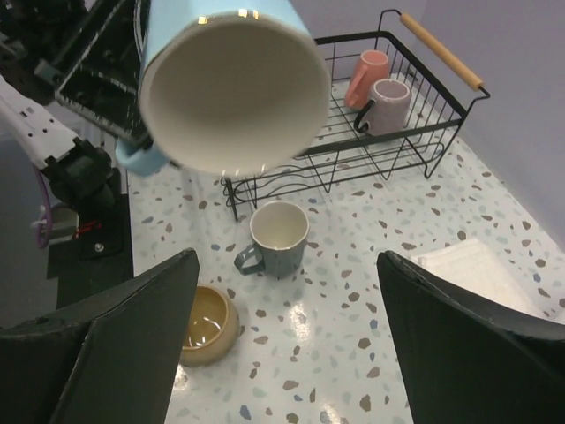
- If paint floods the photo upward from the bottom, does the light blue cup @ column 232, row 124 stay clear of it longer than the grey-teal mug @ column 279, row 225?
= yes
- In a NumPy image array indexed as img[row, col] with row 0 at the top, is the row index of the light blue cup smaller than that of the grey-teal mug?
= yes
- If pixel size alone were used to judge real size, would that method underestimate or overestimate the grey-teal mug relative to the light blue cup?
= underestimate
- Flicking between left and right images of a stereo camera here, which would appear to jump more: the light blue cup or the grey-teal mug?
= the light blue cup
